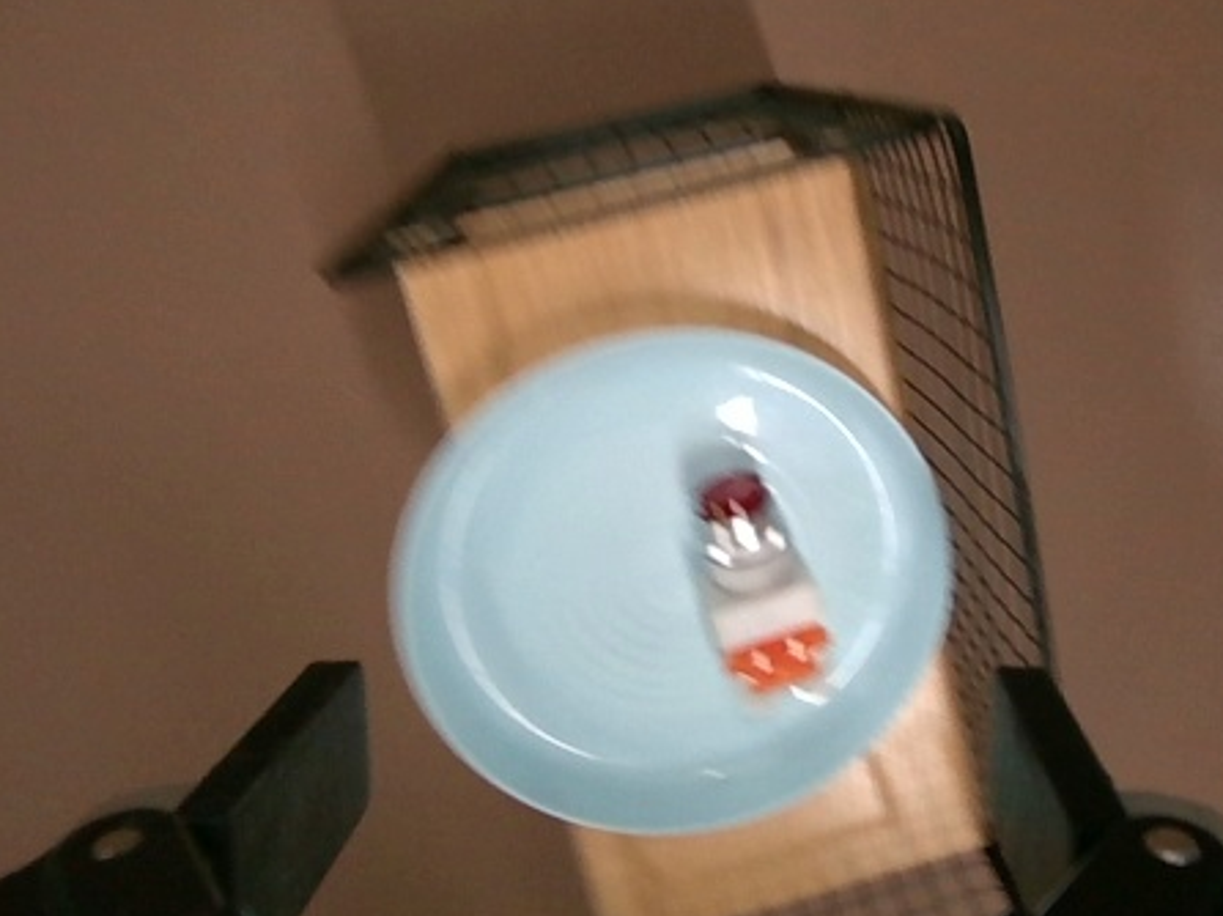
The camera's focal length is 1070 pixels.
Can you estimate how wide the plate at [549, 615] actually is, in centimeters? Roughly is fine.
19cm

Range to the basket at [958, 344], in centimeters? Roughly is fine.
31cm

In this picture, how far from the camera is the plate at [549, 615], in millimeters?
368mm

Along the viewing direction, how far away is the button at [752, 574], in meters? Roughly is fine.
0.37m

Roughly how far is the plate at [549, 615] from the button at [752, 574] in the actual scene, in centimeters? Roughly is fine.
7cm

